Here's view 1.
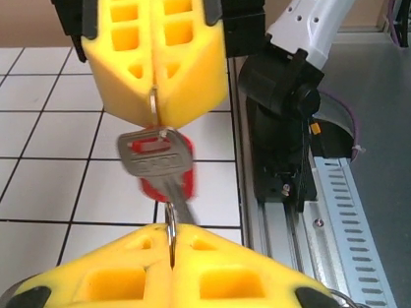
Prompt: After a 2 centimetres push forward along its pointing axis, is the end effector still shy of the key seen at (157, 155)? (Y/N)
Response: Y

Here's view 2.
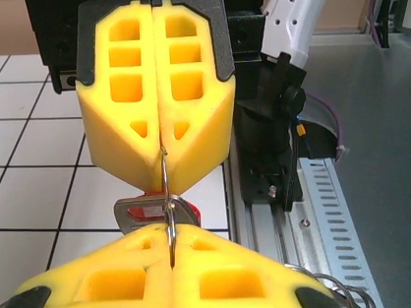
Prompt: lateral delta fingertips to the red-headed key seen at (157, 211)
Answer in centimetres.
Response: Left by 0.3 centimetres

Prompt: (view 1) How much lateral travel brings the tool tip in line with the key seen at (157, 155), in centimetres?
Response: Left by 0.3 centimetres

